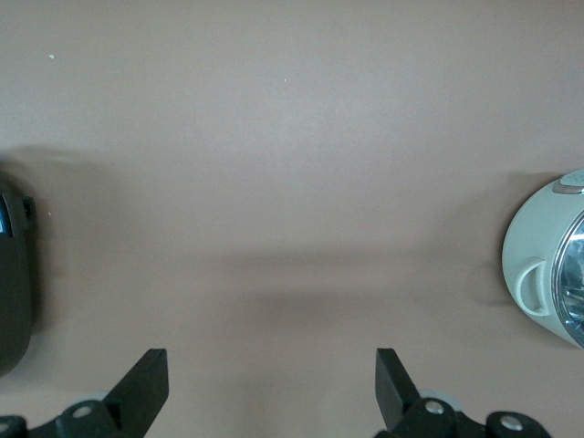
**Question:** What's the depth to the pot (cm)?
**Answer:** 43.1 cm

**Question:** Along the viewing direction, how far away is the point at <488, 261> (cm)?
**Answer:** 55.4 cm

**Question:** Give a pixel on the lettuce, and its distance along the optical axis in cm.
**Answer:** Not found

